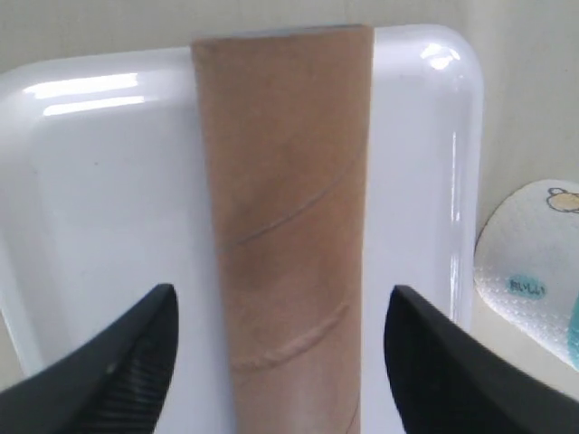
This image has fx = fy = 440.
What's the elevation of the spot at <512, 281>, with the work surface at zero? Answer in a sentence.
The spot at <512, 281> is 2.4 cm above the work surface.
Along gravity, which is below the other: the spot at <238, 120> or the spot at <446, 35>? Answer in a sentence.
The one that's lower is the spot at <446, 35>.
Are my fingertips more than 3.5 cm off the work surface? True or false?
true
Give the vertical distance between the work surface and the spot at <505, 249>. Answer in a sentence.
Relative to the work surface, the height of the spot at <505, 249> is 1.5 cm.
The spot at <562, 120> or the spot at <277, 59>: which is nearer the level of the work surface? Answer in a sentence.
The one that's lower is the spot at <562, 120>.
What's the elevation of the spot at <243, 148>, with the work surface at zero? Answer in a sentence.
Relative to the work surface, the height of the spot at <243, 148> is 3.1 cm.
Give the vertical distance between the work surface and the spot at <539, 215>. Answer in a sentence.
Relative to the work surface, the height of the spot at <539, 215> is 2.0 cm.
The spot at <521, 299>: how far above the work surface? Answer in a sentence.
The spot at <521, 299> is 2.9 cm above the work surface.
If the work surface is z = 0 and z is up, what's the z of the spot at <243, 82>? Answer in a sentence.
Measured up from the work surface, the spot at <243, 82> is at 3.3 cm.
